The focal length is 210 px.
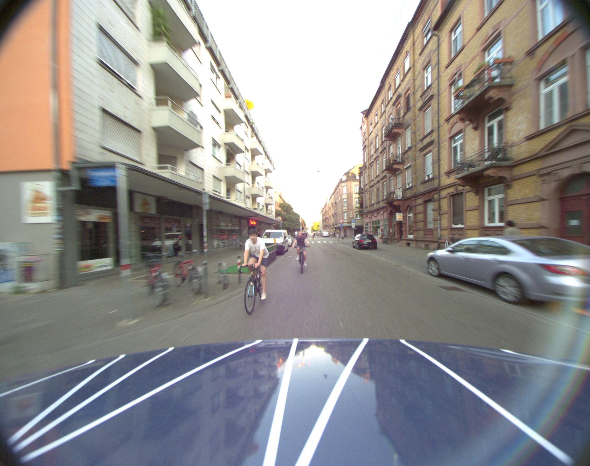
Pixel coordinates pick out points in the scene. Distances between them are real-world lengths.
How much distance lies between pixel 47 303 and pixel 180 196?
5842 mm

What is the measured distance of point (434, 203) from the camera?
590 inches

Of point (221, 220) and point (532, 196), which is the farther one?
point (221, 220)

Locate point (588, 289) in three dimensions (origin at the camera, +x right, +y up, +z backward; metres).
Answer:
(4.96, -0.92, -3.52)

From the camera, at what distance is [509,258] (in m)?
4.60

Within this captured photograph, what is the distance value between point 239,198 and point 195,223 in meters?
7.96

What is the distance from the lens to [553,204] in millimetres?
7767

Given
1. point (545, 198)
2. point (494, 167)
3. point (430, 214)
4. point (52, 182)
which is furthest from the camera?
point (430, 214)

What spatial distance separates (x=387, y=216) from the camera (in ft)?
79.4

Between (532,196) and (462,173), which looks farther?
(462,173)

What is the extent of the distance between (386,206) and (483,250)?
63.9 ft

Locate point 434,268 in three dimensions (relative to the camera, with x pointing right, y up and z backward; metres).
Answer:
(4.77, -1.13, -7.14)

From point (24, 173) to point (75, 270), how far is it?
10.1 feet

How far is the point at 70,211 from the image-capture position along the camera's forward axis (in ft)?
20.8

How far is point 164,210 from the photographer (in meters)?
10.4

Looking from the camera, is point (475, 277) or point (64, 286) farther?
point (64, 286)

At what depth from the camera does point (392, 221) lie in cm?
2312

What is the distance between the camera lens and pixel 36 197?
599cm

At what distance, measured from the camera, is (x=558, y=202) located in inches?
305

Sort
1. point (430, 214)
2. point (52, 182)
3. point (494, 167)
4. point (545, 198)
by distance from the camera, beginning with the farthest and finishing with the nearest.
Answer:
point (430, 214) > point (494, 167) > point (545, 198) > point (52, 182)

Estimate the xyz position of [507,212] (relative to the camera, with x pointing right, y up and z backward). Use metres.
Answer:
(9.67, 1.05, -9.50)

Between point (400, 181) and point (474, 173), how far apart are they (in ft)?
35.5

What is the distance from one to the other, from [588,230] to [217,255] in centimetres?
1816
